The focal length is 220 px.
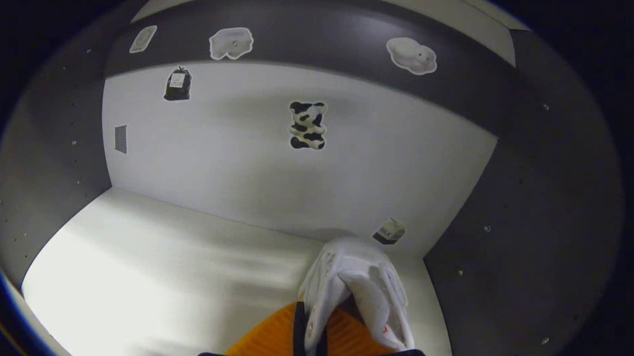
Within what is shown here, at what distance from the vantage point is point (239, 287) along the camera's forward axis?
164 mm

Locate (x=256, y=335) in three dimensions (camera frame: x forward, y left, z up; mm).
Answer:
(76, 30, -88)

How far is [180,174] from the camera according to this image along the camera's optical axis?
0.217m

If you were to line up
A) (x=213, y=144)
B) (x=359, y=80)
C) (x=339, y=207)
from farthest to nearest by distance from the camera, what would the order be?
1. (x=339, y=207)
2. (x=213, y=144)
3. (x=359, y=80)

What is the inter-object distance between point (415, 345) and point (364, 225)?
16.6cm

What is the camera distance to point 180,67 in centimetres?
15.9

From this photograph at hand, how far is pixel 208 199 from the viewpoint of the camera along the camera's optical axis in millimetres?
232

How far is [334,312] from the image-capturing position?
0.105m

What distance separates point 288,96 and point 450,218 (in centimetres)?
24.1

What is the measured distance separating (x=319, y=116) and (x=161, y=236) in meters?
0.225

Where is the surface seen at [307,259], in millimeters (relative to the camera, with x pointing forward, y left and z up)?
(220, 10, -102)

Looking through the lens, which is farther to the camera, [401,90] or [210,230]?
[210,230]

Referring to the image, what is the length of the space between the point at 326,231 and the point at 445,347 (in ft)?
0.700

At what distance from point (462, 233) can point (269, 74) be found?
27.6 cm

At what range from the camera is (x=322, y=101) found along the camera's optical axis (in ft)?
0.598

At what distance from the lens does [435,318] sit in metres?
0.160

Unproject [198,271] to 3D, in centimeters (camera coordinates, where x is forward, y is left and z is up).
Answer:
(16.5, 11.5, -9.9)

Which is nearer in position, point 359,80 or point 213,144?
point 359,80

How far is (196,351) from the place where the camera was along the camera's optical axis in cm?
8.8

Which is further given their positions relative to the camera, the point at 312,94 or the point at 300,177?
the point at 300,177

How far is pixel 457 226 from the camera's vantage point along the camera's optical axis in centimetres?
21.5

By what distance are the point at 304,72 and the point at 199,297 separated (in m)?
0.243

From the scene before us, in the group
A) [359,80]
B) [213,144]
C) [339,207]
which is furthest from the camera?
[339,207]
